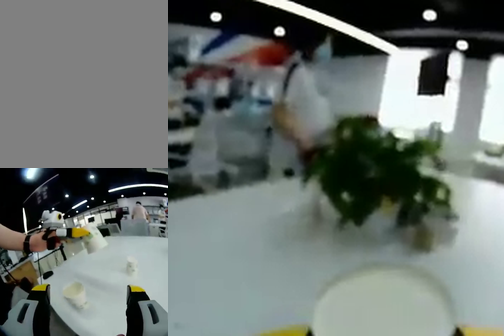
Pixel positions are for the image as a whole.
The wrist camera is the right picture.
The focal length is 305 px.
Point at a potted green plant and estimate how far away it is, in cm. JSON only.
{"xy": [378, 177], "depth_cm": 69.4}
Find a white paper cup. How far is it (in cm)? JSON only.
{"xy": [385, 319], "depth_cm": 9.9}
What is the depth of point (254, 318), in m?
0.439
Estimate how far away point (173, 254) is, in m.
0.565
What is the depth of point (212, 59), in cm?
415.1
